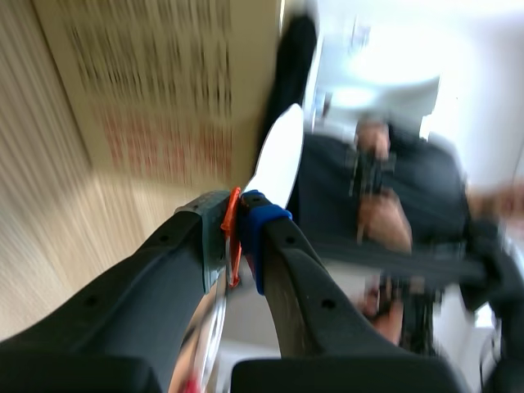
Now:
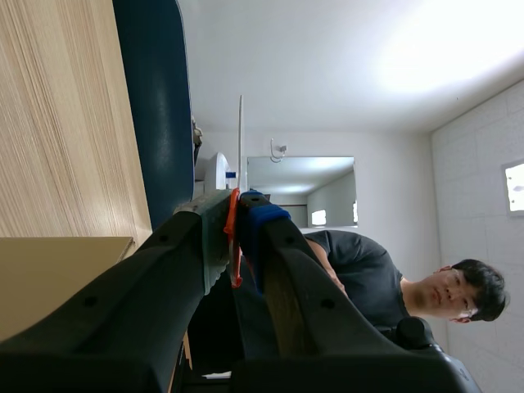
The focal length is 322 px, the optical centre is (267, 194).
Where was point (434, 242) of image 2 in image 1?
[508, 177]
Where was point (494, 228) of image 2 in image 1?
out of view
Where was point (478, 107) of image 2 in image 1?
out of view
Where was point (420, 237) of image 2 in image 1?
[494, 167]
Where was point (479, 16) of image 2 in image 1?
out of view
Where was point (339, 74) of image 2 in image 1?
out of view
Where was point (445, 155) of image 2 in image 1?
out of view
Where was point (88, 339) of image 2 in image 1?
on the gripper
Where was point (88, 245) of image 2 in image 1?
out of view
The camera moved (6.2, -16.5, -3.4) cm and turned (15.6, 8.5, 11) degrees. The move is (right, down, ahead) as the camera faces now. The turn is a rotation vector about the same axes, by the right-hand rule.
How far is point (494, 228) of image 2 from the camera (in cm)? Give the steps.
In image 1: out of view, so can't triangulate
Depth by eye: about 202.1 cm
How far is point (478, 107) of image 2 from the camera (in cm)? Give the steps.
In image 1: out of view, so can't triangulate
Depth by eye: about 216.2 cm
